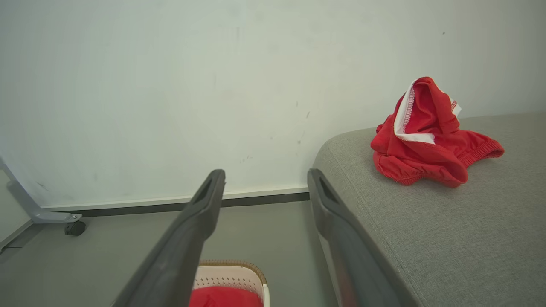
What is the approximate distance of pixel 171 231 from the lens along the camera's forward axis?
7.5cm

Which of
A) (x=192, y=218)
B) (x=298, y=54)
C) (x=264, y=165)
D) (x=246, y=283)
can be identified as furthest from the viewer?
(x=264, y=165)

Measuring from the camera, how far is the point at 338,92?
595 mm

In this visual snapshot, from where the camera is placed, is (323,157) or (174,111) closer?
(323,157)

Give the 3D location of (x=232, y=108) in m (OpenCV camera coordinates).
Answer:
(-0.123, -0.187, 0.616)

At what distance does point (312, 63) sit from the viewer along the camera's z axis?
556 mm

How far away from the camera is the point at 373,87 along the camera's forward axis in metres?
0.588

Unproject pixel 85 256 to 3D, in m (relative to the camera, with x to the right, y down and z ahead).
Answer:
(-0.633, 0.290, 0.660)

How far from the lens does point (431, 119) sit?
0.909ft

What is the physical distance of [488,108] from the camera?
1.976 feet

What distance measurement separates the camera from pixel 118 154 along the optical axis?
0.687 m

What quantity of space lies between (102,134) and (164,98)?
0.853ft

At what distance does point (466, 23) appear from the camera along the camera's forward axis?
0.496 m

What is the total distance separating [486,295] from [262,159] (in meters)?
0.599

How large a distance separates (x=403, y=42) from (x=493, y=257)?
554mm

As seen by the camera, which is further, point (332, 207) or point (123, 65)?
point (123, 65)

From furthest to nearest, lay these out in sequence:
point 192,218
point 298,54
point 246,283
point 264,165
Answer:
point 264,165 → point 298,54 → point 246,283 → point 192,218

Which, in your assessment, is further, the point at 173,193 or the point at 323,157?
the point at 173,193

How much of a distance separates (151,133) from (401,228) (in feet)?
2.320

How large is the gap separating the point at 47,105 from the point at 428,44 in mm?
1138

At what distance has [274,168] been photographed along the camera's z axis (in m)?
0.721

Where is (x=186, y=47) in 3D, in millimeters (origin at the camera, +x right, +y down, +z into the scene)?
(-231, -326, 535)

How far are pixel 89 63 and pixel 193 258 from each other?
0.755 m
